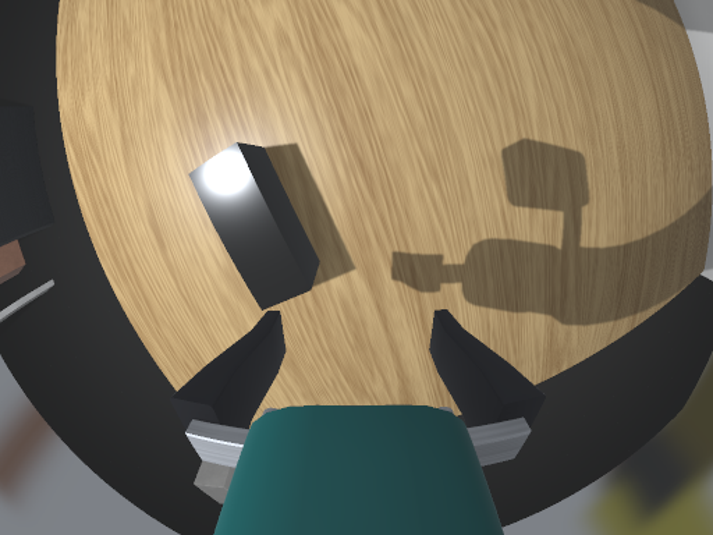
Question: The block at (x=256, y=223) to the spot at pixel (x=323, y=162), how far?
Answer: 0.076 metres

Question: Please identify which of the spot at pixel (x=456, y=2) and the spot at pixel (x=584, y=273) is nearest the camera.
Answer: The spot at pixel (x=456, y=2)

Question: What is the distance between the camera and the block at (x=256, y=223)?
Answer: 0.162 metres

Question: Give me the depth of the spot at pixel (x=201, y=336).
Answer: 0.256 metres

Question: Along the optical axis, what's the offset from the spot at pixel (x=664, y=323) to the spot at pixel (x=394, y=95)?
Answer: -0.924 metres

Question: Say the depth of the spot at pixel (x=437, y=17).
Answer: 0.158 metres

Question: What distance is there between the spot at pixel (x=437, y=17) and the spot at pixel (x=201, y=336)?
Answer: 0.371 metres

